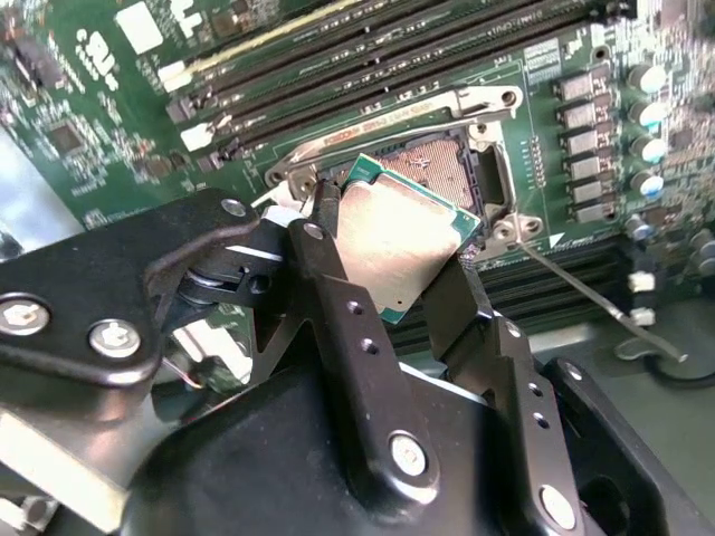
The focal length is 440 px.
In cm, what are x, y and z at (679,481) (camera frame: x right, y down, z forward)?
(11.5, 7.7, 15.5)

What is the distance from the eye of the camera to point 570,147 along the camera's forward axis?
0.530 feet

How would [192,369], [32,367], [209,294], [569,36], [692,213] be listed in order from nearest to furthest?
[32,367], [209,294], [569,36], [692,213], [192,369]

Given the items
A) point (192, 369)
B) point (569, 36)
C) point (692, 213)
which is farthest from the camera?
point (192, 369)

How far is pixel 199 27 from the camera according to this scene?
152 mm

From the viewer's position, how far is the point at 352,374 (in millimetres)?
69

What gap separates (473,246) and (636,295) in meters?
0.071

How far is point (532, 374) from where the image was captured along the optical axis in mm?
97

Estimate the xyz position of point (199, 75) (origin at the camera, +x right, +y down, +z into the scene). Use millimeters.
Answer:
(-55, -66, 153)

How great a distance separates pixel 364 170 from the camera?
0.442 ft

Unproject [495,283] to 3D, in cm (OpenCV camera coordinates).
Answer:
(6.4, 0.8, 20.3)

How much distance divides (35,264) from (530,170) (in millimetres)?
164

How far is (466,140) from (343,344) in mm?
117

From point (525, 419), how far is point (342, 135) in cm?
12.3

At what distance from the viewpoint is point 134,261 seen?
74 millimetres

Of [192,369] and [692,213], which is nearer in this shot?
[692,213]

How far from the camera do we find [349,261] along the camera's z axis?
0.149 m

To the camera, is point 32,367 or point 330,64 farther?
point 330,64

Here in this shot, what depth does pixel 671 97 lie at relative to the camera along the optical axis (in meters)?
0.156

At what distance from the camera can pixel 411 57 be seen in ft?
0.497

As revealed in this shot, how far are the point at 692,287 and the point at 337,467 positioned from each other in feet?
0.697

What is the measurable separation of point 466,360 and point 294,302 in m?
0.054

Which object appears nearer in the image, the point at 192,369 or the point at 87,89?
the point at 87,89
